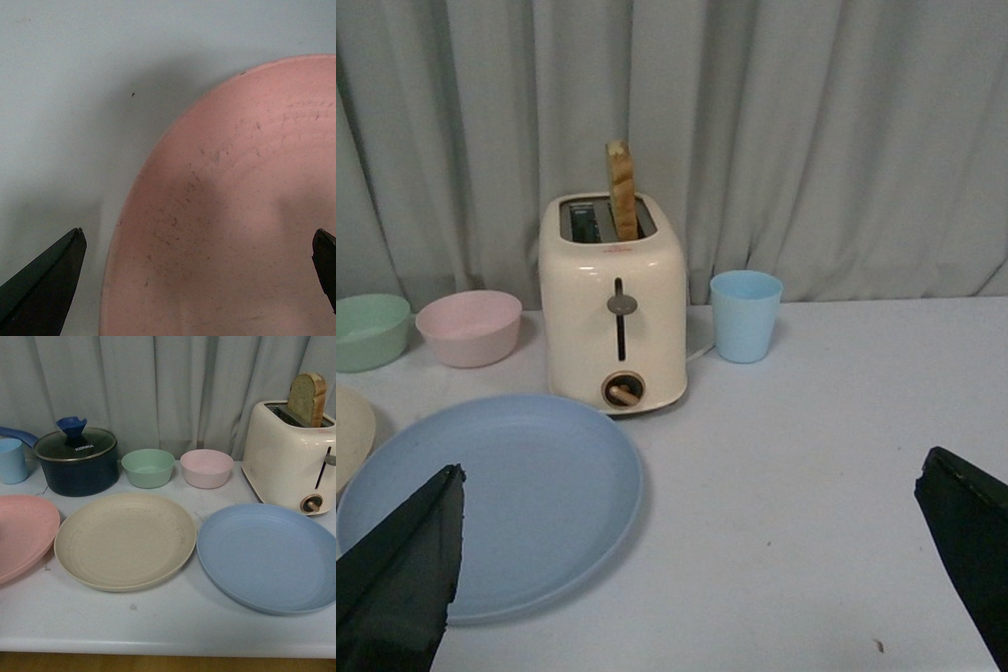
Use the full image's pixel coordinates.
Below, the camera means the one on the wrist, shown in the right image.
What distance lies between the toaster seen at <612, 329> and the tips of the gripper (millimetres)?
377 millimetres
